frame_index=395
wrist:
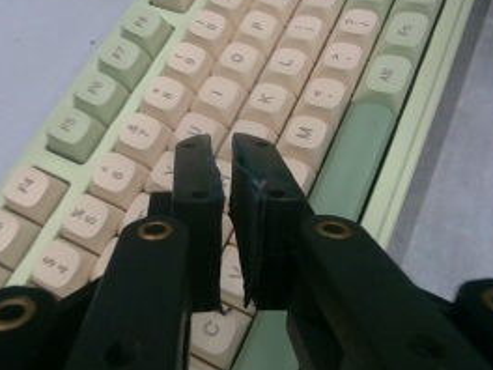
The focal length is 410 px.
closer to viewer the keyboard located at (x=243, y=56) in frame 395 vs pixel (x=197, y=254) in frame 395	Pixel (x=197, y=254) in frame 395
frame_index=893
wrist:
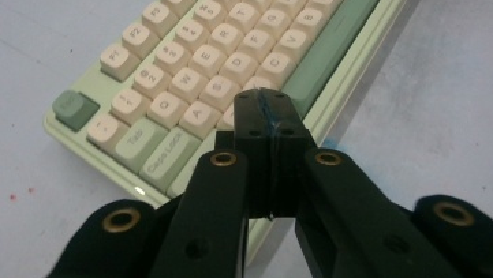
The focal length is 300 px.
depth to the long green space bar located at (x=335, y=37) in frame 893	165 mm
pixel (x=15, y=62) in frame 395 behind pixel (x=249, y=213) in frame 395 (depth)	133 mm
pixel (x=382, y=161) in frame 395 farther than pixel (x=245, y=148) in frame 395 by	46 mm
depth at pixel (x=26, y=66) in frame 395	222 mm
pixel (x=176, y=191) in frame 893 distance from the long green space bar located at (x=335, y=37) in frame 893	119 mm
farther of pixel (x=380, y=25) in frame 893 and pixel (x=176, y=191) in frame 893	Pixel (x=380, y=25) in frame 893
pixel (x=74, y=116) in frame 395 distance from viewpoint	152 mm
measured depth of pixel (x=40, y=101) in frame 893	216 mm
